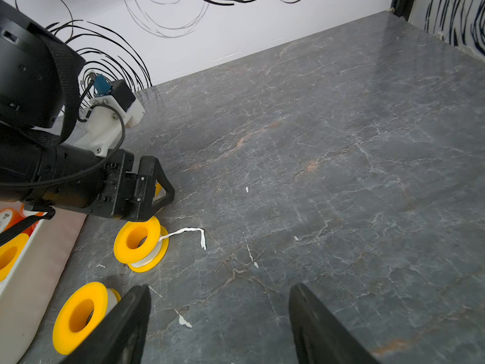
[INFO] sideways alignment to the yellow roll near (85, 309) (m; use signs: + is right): -0.140
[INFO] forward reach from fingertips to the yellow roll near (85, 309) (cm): 7.5
